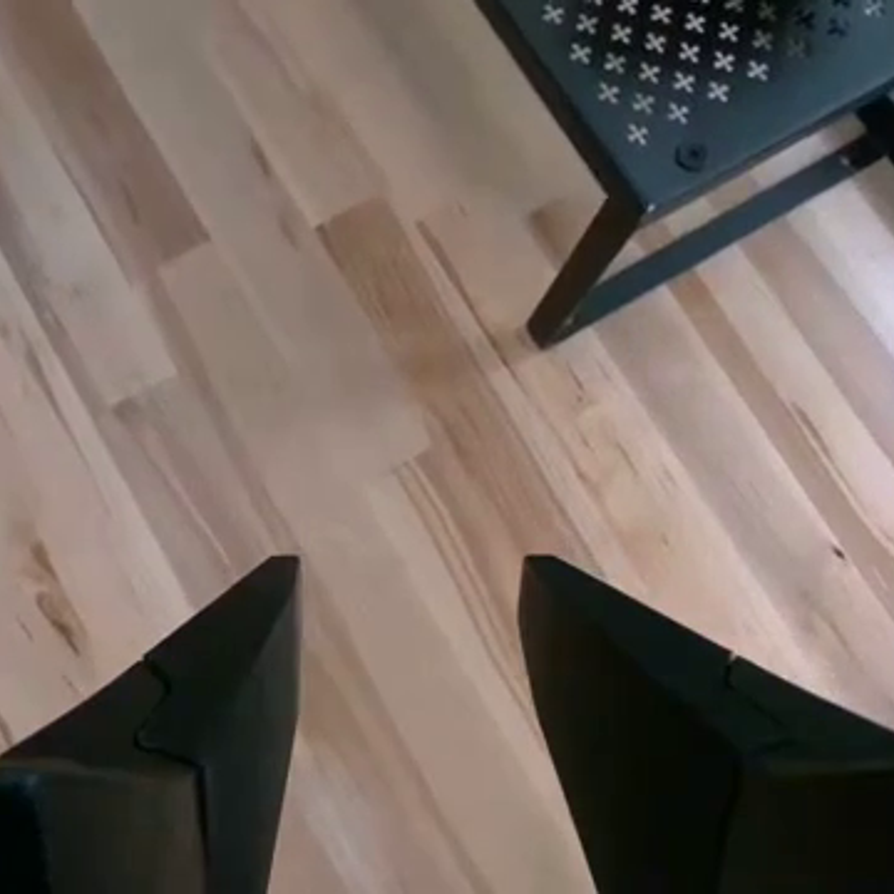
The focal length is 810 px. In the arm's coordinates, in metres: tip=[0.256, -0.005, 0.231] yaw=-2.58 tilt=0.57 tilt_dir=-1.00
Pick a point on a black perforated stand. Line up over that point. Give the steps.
Black perforated stand: pixel (686, 85)
Going straight down, the gripper lands at: (376, 609)
Error right in the picture ≈ 0.095 m
Error up in the picture ≈ 0.159 m
Picture right, in the arm's axes = (cos(yaw), sin(yaw)) = (cos(-2.58), sin(-2.58)) = (-0.846, -0.533)
Picture up, in the arm's axes = (-sin(yaw), cos(yaw)) = (0.533, -0.846)
Move = error right × picture right + error up × picture up = 0.095 × (-0.846, -0.533) + 0.159 × (0.533, -0.846) = (0.004, -0.185) m
Goal = tip + move = (0.256, -0.005) + (0.004, -0.185) = (0.260, -0.190) m
Distance to move = √(0.004² + (-0.185)²) = 0.185 m
Lined up already (within 0.02 m)? 0.185 ≥ 0.02, so no
